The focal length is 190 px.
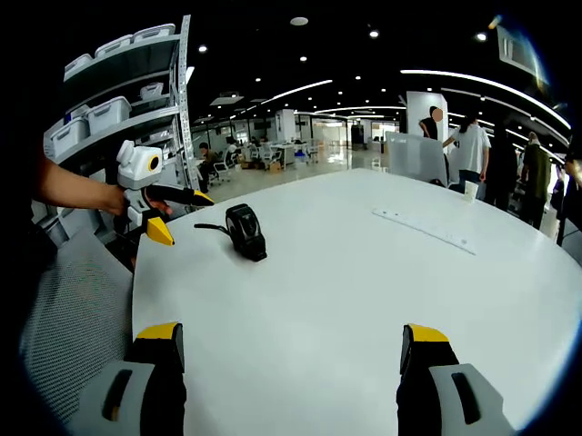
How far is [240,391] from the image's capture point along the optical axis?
0.133 meters

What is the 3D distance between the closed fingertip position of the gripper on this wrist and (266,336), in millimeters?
97

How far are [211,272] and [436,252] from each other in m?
0.424

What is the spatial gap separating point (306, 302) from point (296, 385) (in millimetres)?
115

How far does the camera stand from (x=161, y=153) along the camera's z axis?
24.7 cm

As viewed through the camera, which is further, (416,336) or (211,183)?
(211,183)

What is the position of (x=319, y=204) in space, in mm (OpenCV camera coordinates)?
(74, -75, 537)

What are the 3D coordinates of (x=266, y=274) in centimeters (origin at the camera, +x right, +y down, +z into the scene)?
(-4.1, 6.8, 29.3)

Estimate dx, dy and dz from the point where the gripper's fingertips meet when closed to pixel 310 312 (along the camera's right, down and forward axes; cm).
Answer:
(1.7, 4.0, 9.8)

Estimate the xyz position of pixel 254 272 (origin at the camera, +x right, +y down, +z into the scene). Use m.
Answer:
(-0.062, 0.066, 0.299)

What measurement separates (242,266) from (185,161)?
2.796 feet

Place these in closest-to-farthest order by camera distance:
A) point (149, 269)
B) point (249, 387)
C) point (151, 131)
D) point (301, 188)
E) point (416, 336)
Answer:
point (416, 336) < point (249, 387) < point (149, 269) < point (301, 188) < point (151, 131)

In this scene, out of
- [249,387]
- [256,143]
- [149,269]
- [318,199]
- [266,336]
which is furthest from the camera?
[256,143]

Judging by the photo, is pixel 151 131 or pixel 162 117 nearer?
pixel 162 117

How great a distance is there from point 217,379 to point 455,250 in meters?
0.461

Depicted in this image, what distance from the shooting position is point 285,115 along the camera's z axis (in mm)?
4583

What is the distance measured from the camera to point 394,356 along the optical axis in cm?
15.4

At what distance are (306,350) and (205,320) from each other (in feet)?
0.436

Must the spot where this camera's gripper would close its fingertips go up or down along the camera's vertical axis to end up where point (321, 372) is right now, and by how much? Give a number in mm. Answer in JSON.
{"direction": "down", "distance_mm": 78}

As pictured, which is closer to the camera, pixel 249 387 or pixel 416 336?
pixel 416 336

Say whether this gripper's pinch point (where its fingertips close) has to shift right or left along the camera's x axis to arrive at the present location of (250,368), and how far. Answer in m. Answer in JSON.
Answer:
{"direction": "left", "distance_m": 0.048}

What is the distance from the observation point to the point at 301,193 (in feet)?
2.117

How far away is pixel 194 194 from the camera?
29.0 centimetres

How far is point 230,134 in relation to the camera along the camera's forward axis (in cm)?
469.6

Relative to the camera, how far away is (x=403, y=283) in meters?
0.248

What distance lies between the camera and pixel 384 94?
383.8cm

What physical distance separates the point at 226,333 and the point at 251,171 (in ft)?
15.931
